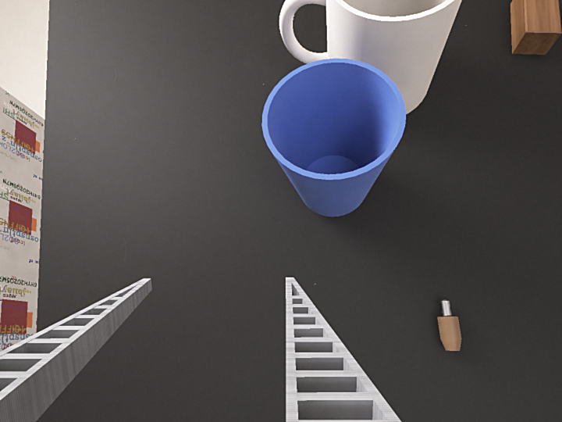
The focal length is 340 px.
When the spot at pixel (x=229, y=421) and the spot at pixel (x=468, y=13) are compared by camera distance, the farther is the spot at pixel (x=468, y=13).
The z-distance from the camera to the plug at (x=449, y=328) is 21.7 centimeters.
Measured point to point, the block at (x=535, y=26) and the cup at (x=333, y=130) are 18.3 centimeters apart.
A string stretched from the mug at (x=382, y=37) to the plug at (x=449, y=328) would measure 18.6 centimeters.
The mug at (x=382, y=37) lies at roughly 20.9 centimeters from the camera.
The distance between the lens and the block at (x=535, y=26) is 26.9 centimeters.
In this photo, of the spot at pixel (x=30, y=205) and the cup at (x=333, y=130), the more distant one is the spot at pixel (x=30, y=205).
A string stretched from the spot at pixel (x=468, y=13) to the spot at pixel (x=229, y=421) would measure 39.0 centimeters.
